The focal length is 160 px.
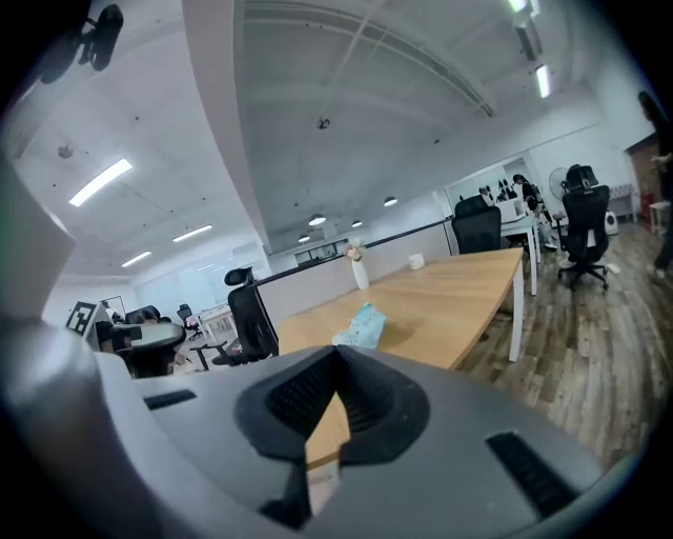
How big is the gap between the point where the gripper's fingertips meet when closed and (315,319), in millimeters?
643

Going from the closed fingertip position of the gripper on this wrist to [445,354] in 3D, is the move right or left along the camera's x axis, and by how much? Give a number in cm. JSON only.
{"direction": "right", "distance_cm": 22.5}

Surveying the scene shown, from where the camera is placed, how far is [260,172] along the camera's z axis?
3.227 m

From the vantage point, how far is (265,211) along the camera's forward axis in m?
5.166

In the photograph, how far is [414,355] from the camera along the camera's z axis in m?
0.293

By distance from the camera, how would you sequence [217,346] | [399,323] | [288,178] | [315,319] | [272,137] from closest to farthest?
[399,323]
[315,319]
[217,346]
[272,137]
[288,178]

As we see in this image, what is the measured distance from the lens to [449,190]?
15.601 feet

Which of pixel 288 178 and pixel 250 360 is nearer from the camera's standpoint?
pixel 250 360

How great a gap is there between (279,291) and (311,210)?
234.92 inches

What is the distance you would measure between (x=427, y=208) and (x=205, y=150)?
6579mm

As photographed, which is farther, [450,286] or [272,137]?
[272,137]

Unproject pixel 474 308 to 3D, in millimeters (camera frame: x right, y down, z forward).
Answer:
(379, 112, 345)

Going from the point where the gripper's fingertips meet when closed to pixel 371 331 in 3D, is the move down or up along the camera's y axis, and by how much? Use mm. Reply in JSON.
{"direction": "down", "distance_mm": 102}

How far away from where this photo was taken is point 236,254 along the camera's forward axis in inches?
182.88

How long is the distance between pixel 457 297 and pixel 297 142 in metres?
3.726

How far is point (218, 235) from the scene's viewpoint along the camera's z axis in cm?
439.8

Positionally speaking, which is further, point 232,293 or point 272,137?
point 272,137

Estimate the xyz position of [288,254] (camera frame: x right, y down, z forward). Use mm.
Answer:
(-2183, -629, 7161)

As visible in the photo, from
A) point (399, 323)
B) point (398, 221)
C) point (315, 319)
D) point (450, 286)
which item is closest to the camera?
point (399, 323)

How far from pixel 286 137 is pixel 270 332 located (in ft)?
11.111

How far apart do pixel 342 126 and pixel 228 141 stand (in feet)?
8.830

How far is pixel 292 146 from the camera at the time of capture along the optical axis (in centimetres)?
282.6

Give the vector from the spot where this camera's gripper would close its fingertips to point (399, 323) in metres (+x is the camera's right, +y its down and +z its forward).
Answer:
(0.198, 0.116, 0.339)

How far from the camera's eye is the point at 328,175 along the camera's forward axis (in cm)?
433.4

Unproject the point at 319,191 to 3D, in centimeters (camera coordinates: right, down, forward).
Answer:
(-57.0, -262.6, 510.5)

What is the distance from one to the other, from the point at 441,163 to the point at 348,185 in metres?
3.164

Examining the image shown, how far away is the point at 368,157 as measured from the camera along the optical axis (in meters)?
3.903
